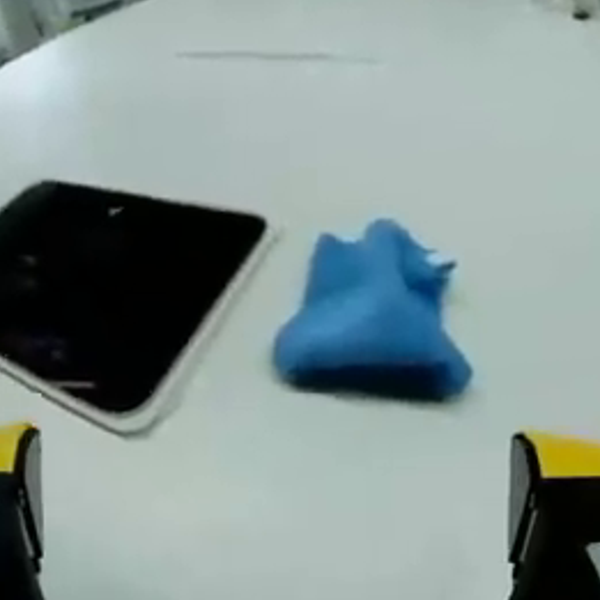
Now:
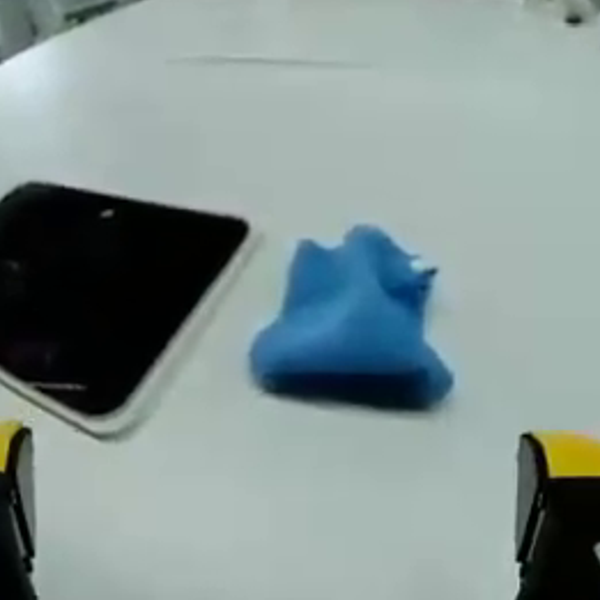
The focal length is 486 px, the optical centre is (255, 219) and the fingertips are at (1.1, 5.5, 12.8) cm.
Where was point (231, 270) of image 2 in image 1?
[249, 265]
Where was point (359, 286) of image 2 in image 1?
[379, 279]
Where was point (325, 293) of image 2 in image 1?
[346, 286]
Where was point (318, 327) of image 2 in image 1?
[340, 321]
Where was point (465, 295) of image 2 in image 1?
[481, 288]
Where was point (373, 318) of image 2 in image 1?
[393, 311]
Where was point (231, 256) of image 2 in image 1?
[249, 251]
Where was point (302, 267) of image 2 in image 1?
[322, 261]
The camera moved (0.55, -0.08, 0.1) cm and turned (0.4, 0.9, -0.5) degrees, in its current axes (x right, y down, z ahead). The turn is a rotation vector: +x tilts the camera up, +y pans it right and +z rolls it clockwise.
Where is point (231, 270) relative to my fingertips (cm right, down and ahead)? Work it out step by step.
Match in image 1: (249, 265)
Lens distortion: small
With the camera's turn undone = (249, 265) rotated by (-0.4, -0.9, 0.5) degrees = (241, 268)
Shift in x = 241 − 231 = 10 px
Pixels from centre = 241 − 255 = -14 px
Depth = (focal length × move right − pixels from centre × move ahead) / shift = (486 × 0.55 − (-14) × 0.1) / 10 = (267.3 − (-1.4)) / 10 = 268.7 / 10 = 26.9 cm
Right of the camera = (x − centre x) × depth / focal length = (231 − 255) × 26.9 / 486 = -1.3 cm
Down from the camera = (y − centre y) × depth / focal length = (270 − 219) × 26.9 / 486 = 2.8 cm
Offset = (right, down, depth) − fingertips = (-1.3, 2.8, 26.9) − (1.1, 5.5, 12.8) = (-2.4, -2.7, 14.1) cm
Would closing now pinch that exact spot? no
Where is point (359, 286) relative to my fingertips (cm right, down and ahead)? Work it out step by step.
Match in image 1: (379, 279)
Lens distortion: too large to triangulate
Depth by eye ≈ 21.4 cm
Right of the camera = (x − centre x) × depth / focal length = (359 − 255) × 21.4 / 486 = 4.6 cm
Down from the camera = (y − centre y) × depth / focal length = (286 − 219) × 21.4 / 486 = 3.0 cm
Offset = (right, down, depth) − fingertips = (4.6, 3.0, 21.4) − (1.1, 5.5, 12.8) = (3.5, -2.5, 8.6) cm
Would closing now pinch that exact spot? no
